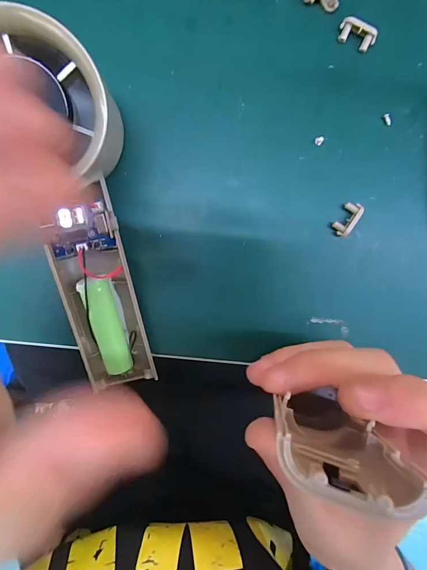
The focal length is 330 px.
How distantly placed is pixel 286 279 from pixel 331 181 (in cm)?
6.0

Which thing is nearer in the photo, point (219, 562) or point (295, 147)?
point (295, 147)

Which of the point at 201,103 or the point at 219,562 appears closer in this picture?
the point at 201,103

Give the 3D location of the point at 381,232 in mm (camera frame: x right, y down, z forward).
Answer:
(96, -30, 187)

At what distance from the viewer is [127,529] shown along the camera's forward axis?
0.223m

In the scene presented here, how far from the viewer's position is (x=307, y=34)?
174 millimetres

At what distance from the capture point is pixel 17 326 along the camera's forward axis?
0.506 ft

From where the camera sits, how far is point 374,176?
18.1cm

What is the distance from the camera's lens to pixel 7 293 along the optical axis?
14.7 centimetres

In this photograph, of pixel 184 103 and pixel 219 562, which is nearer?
pixel 184 103

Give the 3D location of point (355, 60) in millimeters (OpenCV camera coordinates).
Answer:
(75, -119, 175)

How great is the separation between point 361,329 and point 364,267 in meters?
0.037

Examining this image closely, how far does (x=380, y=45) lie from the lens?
0.175m

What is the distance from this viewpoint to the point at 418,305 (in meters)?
0.193

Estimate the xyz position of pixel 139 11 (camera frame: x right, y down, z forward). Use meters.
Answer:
(-0.038, -0.141, 0.170)

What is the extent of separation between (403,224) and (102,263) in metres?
0.167

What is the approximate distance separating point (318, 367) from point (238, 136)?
0.126m

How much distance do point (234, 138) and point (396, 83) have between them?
0.092 metres

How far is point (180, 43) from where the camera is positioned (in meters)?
0.172

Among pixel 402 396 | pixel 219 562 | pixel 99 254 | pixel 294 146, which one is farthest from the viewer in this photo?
pixel 219 562

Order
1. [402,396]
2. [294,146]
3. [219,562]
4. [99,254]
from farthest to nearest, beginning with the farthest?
1. [219,562]
2. [294,146]
3. [99,254]
4. [402,396]

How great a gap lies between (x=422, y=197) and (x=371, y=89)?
0.213 ft

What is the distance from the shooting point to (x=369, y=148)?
18.0 centimetres
